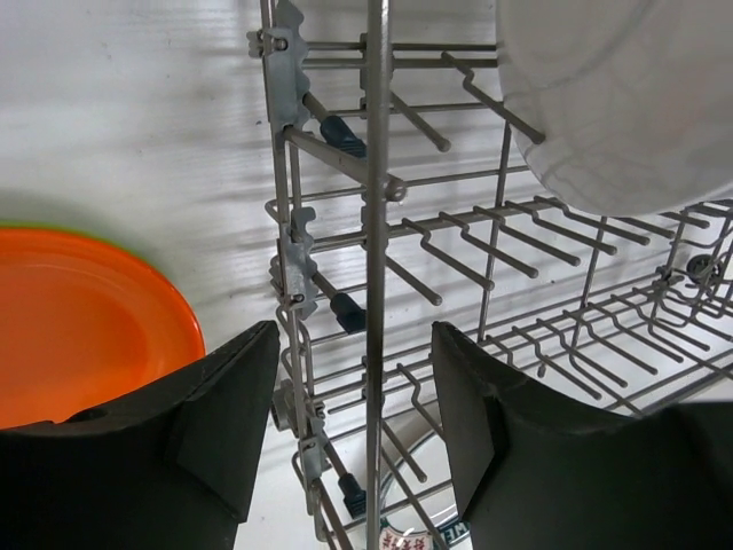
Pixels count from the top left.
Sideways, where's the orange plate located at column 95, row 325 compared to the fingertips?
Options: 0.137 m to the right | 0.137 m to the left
0.137 m to the left
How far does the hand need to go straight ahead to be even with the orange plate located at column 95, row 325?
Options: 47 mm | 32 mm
47 mm
